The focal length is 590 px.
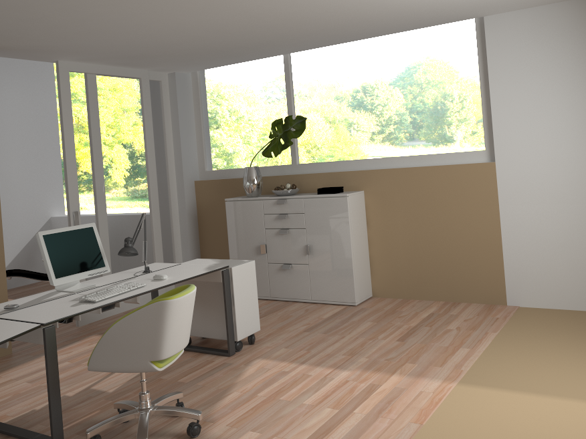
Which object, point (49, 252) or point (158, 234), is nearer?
point (49, 252)

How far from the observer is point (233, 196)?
6929mm

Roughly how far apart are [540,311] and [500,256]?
0.57 metres

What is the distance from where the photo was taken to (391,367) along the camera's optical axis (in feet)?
13.6

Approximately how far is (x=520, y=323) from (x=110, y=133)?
441 centimetres

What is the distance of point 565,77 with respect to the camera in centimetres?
485

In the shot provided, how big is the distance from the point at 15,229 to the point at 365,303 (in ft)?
17.2

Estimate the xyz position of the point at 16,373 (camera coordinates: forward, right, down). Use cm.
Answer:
(474, -213, 117)

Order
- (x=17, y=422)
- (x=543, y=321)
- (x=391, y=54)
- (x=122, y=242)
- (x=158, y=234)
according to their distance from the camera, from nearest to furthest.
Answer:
(x=17, y=422) → (x=543, y=321) → (x=391, y=54) → (x=122, y=242) → (x=158, y=234)

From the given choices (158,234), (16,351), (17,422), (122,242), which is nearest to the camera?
(17,422)

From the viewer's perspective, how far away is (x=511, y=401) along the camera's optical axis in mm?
3468

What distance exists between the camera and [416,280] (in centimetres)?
585

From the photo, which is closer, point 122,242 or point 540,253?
point 540,253

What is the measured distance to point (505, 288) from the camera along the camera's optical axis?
5392mm

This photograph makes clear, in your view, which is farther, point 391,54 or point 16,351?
point 391,54

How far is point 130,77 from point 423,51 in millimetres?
3214

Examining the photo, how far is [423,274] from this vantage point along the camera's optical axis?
19.0 ft

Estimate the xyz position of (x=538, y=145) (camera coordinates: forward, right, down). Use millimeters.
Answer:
(5049, 2136, -644)

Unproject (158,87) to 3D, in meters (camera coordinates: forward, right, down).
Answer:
(6.90, -1.60, -1.56)

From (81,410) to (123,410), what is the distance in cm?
42

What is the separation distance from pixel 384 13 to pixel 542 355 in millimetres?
2871

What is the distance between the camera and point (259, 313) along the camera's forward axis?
5891 millimetres

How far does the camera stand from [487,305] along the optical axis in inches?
215
